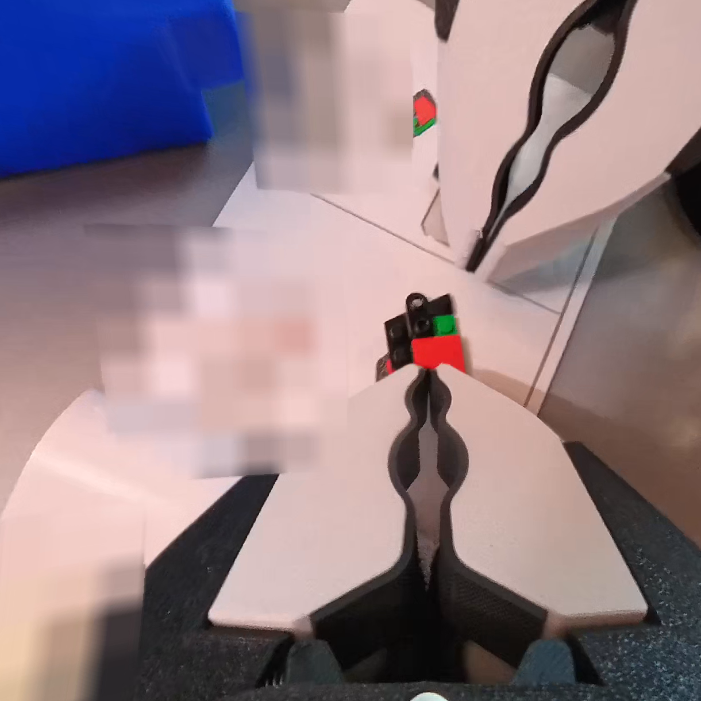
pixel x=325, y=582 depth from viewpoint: 67 mm.
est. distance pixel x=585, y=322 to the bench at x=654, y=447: 52 mm.
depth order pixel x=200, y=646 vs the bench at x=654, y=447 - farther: The bench at x=654, y=447.
